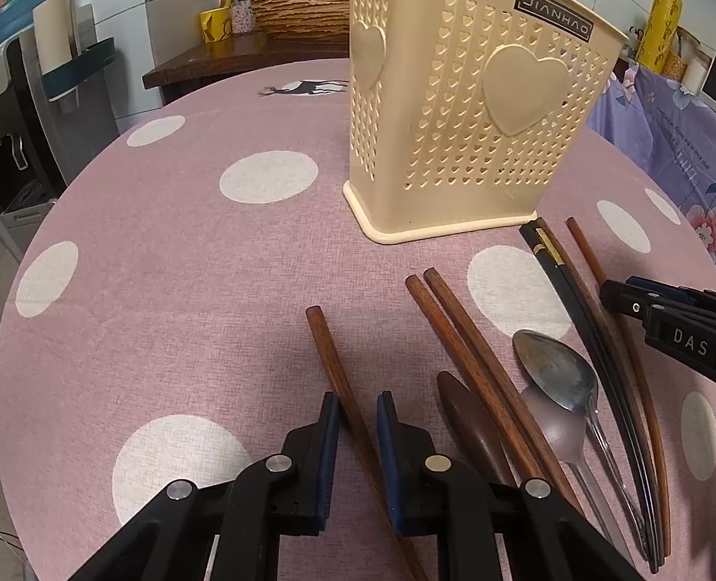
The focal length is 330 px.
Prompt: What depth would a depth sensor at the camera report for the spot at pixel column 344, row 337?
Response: approx. 145 mm

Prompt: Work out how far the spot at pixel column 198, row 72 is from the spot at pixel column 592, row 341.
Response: approx. 739 mm

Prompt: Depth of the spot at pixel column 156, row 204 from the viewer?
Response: approx. 196 mm

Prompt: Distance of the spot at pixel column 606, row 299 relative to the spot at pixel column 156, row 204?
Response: approx. 309 mm

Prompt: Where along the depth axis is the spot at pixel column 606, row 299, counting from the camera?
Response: approx. 162 mm

